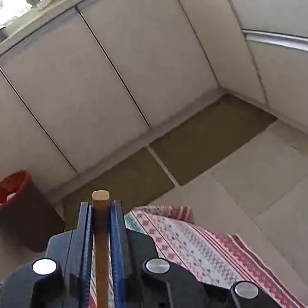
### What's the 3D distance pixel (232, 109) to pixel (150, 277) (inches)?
~51.0 in

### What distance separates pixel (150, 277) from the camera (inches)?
It's 3.0 in away.

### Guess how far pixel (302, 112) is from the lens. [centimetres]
Somewhere near 83.1 cm.

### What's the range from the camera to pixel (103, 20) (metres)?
I'd say 1.053 m.

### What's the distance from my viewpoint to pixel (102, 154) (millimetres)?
It's 1316 mm away.

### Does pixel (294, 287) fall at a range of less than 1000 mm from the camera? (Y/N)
Y.

